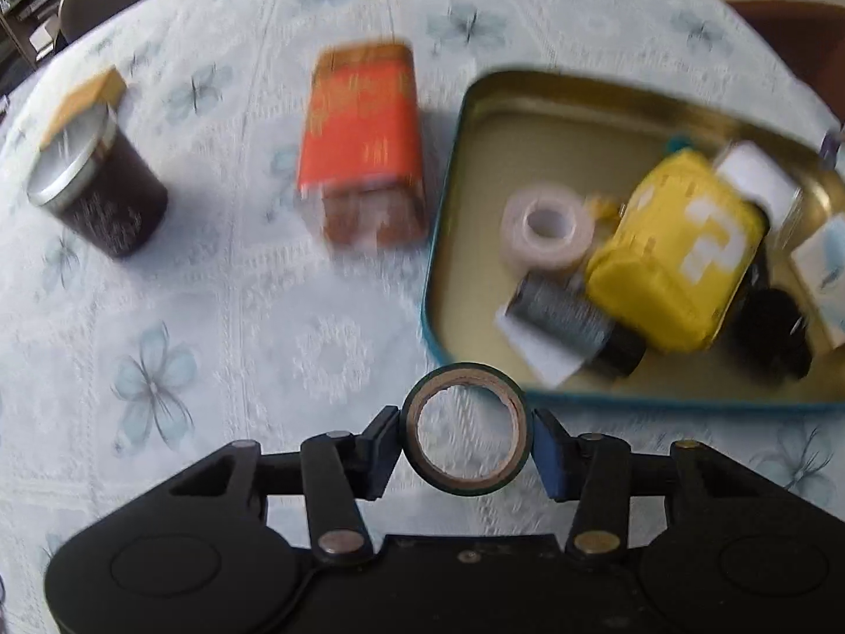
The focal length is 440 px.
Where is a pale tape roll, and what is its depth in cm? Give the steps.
Pixel: (547, 229)
Edges: (501, 232), (594, 226)
Size in pixels = √((594 − 501)² + (232 − 226)²) = 93 px
True size ≈ 4.9 cm
Depth = focal length × true size ÷ size in pixels = 440 × 4.9 ÷ 93 = 23.2 cm
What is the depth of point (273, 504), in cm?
18.9
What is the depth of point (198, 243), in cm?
24.2
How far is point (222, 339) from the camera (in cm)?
22.0
